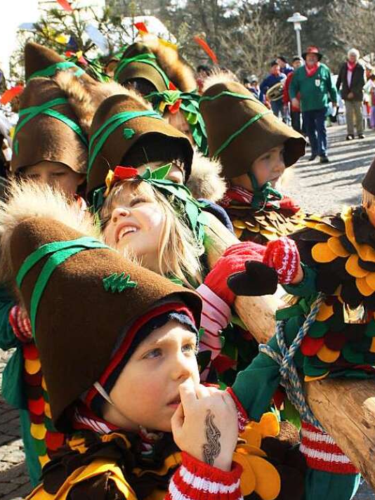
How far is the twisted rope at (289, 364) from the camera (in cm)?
187.3
